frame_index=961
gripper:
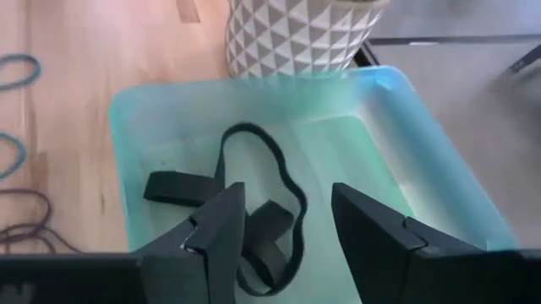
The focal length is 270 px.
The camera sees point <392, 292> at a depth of 7 cm.
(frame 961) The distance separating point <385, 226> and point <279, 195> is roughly 17 cm.
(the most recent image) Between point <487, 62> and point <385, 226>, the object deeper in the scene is point <487, 62>.
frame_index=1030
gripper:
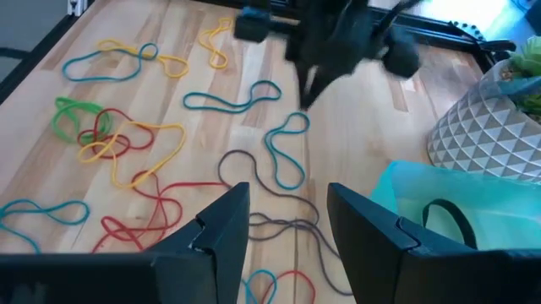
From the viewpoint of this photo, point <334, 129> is 38 cm away.
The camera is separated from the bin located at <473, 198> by 33 cm.
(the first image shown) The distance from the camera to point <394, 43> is 202 cm.
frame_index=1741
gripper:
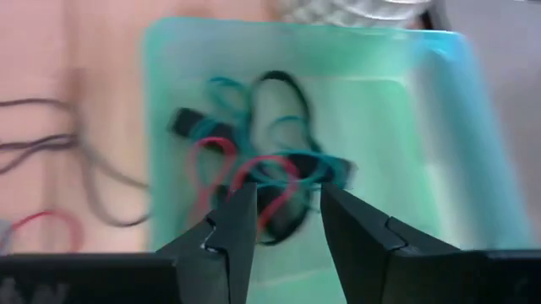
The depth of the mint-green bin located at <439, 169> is 27 cm.
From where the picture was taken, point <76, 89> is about 21 cm away.
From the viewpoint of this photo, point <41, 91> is 20 cm away.
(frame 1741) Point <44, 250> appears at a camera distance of 18 cm.
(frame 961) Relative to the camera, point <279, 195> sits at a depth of 24 cm.
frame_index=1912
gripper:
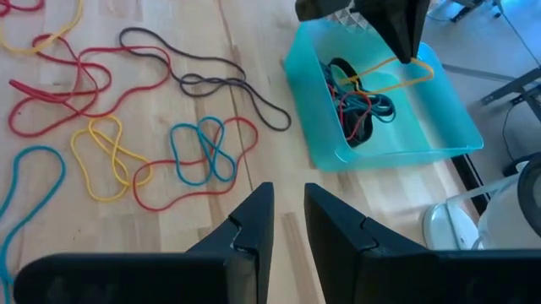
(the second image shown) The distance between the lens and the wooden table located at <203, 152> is 33 cm.
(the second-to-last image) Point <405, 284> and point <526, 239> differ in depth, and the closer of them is point <405, 284>.
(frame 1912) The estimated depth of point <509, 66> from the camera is 320 cm.
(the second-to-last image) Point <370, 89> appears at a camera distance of 28 cm.
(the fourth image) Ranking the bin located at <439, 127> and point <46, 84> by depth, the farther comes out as the bin located at <439, 127>.
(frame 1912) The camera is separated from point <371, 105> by 36 cm.
